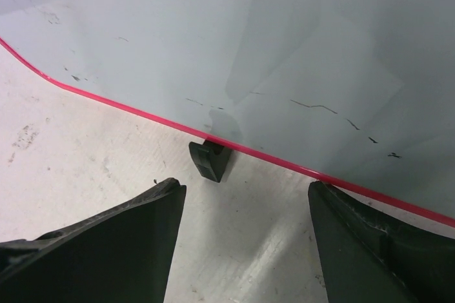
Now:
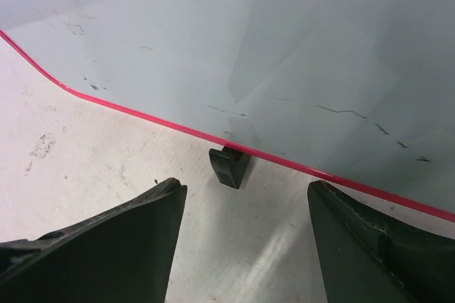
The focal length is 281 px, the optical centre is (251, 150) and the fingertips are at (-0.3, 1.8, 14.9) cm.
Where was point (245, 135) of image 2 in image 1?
[226, 129]
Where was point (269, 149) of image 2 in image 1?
[250, 143]
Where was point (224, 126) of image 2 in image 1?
[206, 119]
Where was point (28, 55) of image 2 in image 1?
[9, 44]
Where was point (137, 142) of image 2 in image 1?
[121, 134]
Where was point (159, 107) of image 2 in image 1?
[143, 101]
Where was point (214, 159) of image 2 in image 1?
[196, 153]
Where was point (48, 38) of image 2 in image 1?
[24, 26]
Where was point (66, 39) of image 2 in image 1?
[43, 28]
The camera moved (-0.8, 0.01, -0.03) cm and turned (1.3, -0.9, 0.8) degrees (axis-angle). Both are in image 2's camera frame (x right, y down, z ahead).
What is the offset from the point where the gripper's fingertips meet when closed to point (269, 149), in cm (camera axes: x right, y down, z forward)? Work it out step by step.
Match in image 1: (250, 143)
Lens distortion: small
Corrected for the turn = (250, 143) rotated by (-1.3, 0.9, -0.8) degrees = (254, 149)
Parallax in x = 254 - 269 = -15 px
Pixels from centre = 254 - 251 = 3 px
Depth = (focal length × move right - pixels from centre × move ahead) / parallax = (281 × (-0.8) - 3 × (-0.03)) / (-15) = (-224.8 - (-0.09)) / (-15) = -224.71 / (-15) = 15.0 cm
Right of the camera = (x - centre x) × depth / focal length = (269 - 251) × 15.0 / 281 = 1.0 cm
Down from the camera = (y - centre y) × depth / focal length = (149 - 150) × 15.0 / 281 = -0.1 cm
From the fingertips = (right, down, depth) - fingertips = (1.0, -0.1, 15.0) - (-0.3, 1.8, 14.9) = (1.3, -1.9, 0.1) cm
If I closed now, would that point be between the fingertips? maybe
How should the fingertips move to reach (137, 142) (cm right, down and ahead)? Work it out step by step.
Match in image 1: (121, 134)
Lens distortion: small
Corrected for the turn = (121, 134) rotated by (-1.3, 0.9, -0.8) degrees = (126, 142)
Parallax in x = 126 - 137 = -11 px
Pixels from centre = 126 - 251 = -125 px
Depth = (focal length × move right - pixels from centre × move ahead) / parallax = (281 × (-0.8) - (-125) × (-0.03)) / (-11) = (-224.8 - 3.75) / (-11) = -228.55 / (-11) = 20.8 cm
Right of the camera = (x - centre x) × depth / focal length = (137 - 251) × 20.8 / 281 = -8.4 cm
Down from the camera = (y - centre y) × depth / focal length = (142 - 150) × 20.8 / 281 = -0.6 cm
From the fingertips = (right, down, depth) - fingertips = (-8.4, -0.6, 20.8) - (-0.3, 1.8, 14.9) = (-8.1, -2.4, 5.9) cm
If I closed now, would that point be between the fingertips? no
